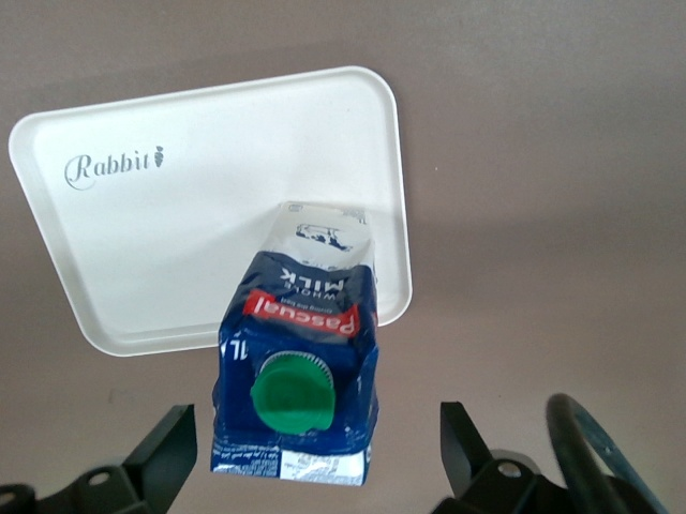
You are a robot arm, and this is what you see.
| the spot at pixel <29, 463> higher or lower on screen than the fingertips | lower |
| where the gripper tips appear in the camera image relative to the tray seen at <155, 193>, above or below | below |
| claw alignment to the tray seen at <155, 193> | left: 146 millimeters, up: 93 millimeters |
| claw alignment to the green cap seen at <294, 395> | left: 10 millimeters, up: 5 millimeters |
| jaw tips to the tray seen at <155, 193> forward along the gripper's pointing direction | 195 millimeters |
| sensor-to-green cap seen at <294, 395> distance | 166 millimeters |
